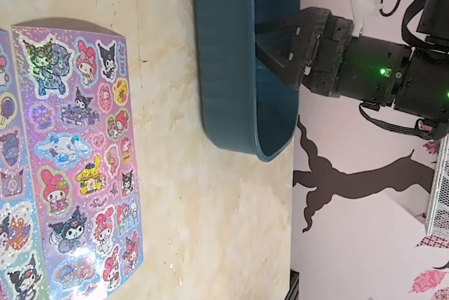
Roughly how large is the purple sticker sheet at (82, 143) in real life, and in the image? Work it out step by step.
Real span ≈ 16.7 cm
Endpoints: (67, 30), (103, 299)
Span in the image = √((103 - 67)² + (299 - 30)²) = 271 px
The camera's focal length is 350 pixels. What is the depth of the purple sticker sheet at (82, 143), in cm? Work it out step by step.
Depth = focal length · real span / span in the image = 350 · 16.7 / 271 = 21.6 cm
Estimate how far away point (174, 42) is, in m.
0.306
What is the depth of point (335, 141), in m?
0.754
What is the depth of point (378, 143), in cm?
71.6
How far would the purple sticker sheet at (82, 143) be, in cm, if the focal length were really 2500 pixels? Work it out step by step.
Depth = focal length · real span / span in the image = 2500 · 16.7 / 271 = 154.1 cm
